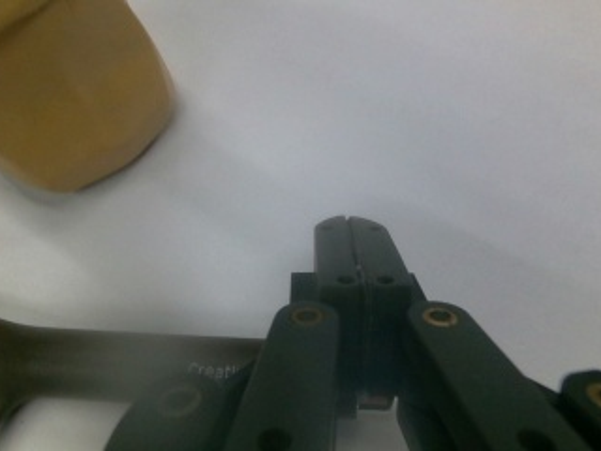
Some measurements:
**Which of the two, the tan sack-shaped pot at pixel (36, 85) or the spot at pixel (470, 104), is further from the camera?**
That would be the spot at pixel (470, 104).

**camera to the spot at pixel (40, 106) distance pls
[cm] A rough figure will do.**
It's roughly 11 cm from the lens.

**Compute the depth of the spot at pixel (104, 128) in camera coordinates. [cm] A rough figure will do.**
Approximately 13 cm.

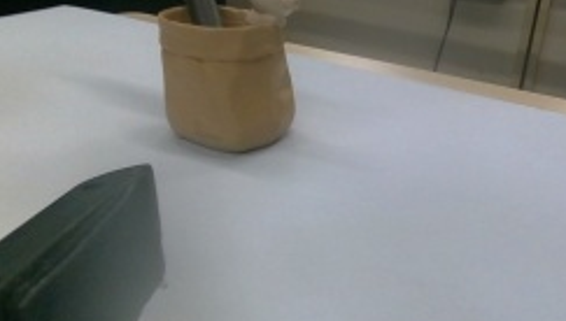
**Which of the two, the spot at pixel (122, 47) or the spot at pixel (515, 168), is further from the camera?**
That would be the spot at pixel (122, 47).

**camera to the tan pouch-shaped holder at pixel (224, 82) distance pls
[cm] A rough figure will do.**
It's roughly 30 cm from the lens.

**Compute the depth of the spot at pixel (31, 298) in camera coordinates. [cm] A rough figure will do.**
Approximately 6 cm.

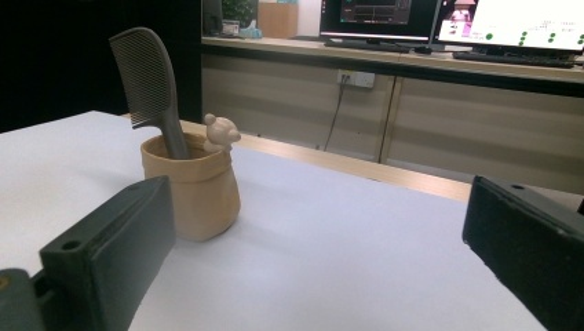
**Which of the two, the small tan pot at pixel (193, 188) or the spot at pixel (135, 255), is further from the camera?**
That would be the small tan pot at pixel (193, 188).

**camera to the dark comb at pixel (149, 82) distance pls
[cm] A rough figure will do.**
It's roughly 29 cm from the lens.

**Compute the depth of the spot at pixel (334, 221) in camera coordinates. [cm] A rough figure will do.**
Approximately 30 cm.

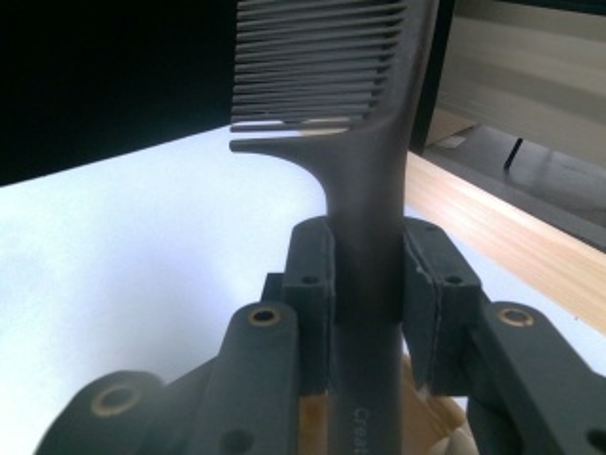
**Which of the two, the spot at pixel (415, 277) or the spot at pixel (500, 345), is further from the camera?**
That would be the spot at pixel (415, 277).

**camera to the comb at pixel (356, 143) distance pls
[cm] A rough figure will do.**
It's roughly 9 cm from the lens.

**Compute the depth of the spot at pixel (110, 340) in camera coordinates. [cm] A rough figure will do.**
Approximately 25 cm.

